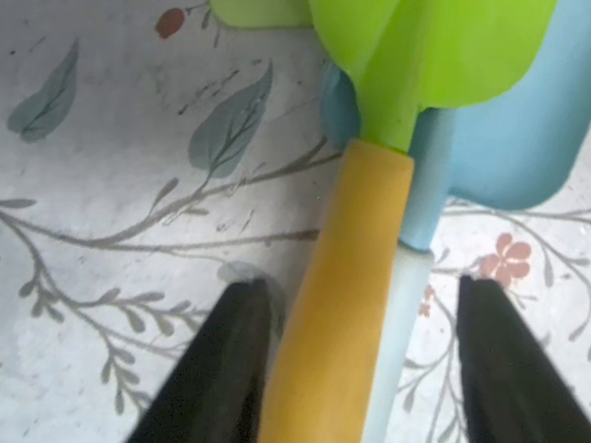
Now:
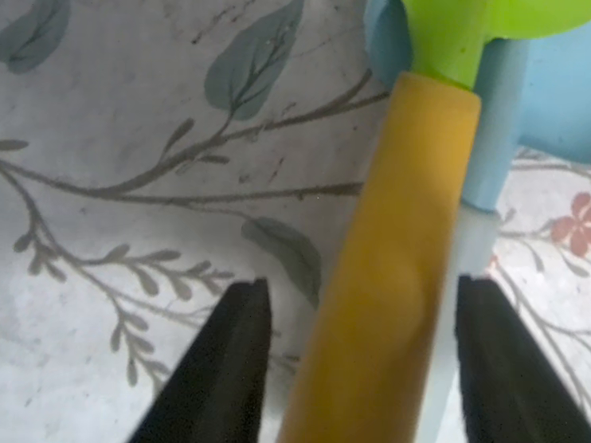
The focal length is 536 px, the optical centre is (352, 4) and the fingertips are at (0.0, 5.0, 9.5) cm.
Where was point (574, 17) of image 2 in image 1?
[492, 89]
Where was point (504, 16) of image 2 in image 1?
[434, 90]
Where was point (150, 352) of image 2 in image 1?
[136, 383]
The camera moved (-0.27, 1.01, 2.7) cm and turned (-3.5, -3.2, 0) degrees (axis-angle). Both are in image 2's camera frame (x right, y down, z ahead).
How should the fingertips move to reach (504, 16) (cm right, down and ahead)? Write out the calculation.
Match in image 1: (434, 90)
Lens distortion: small, but non-square pixels can throw off triangulation
Depth by eye ≈ 10.7 cm
Right of the camera = (x - centre x) × depth / focal length = (504 - 352) × 10.7 / 536 = 3.0 cm
Down from the camera = (y - centre y) × depth / focal length = (16 - 4) × 10.7 / 536 = 0.2 cm
Offset = (right, down, depth) - fingertips = (3.0, 0.2, 10.7) - (0.0, 5.0, 9.5) = (3.0, -4.8, 1.2) cm
Between the fingers? no
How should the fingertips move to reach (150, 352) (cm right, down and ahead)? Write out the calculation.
Match in image 1: (136, 383)
Lens distortion: small
Corrected for the turn = (136, 383) rotated by (3.5, 3.2, 0) degrees = (178, 329)
Disparity in x = 178 - 150 = 28 px
Pixels from centre = 178 - 352 = -174 px
Depth = (focal length × move right - pixels from centre × move ahead) / disparity = (536 × (-0.27) - (-174) × 2.7) / 28 = (-144.72 - (-469.8)) / 28 = 325.08 / 28 = 11.6 cm
Right of the camera ≈ -4.4 cm
Down from the camera ≈ 7.1 cm
Offset = (right, down, depth) - fingertips = (-4.4, 7.1, 11.6) - (0.0, 5.0, 9.5) = (-4.4, 2.1, 2.1) cm
Between the fingers? no
